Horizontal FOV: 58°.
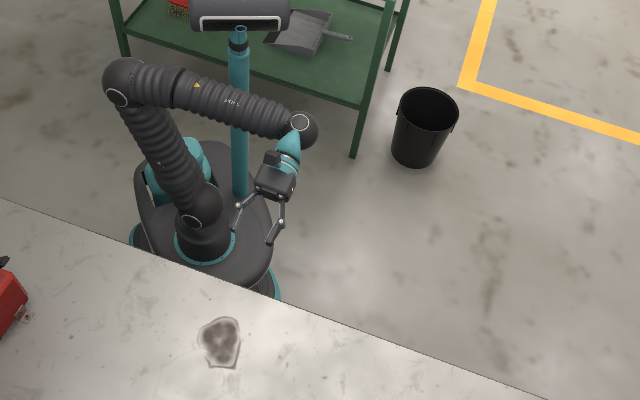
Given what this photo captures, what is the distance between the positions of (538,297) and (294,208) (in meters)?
0.984

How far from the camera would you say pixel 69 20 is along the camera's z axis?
272.8 cm

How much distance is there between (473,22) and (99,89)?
1.894m

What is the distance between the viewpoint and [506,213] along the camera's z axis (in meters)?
2.378

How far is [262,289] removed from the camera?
1880 mm

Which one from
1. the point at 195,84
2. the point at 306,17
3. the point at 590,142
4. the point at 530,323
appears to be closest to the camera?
the point at 195,84

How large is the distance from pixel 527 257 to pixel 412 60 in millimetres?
1124

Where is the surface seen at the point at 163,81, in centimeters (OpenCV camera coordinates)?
(-31.1, -23.5, 115.3)

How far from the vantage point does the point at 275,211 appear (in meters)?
2.263

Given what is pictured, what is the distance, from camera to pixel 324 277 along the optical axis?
2.128m

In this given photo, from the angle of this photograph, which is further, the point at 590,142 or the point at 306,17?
the point at 590,142

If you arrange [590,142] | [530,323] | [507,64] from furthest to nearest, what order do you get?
[507,64] > [590,142] > [530,323]

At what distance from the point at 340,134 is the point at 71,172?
1.103 metres

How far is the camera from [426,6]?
3.076 metres

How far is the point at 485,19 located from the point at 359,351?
2.465 meters

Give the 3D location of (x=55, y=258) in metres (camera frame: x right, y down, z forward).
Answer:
(-0.516, 0.114, 1.132)

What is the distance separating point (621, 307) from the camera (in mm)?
2192

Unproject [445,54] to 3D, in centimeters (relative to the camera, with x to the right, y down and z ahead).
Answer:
(62.3, -72.2, 288.0)

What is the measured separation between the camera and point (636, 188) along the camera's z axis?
8.296ft

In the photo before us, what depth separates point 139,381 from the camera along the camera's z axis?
3.348 feet

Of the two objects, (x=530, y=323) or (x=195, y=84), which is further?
(x=530, y=323)

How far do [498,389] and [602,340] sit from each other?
124.8cm

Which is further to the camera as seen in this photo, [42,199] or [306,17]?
[306,17]
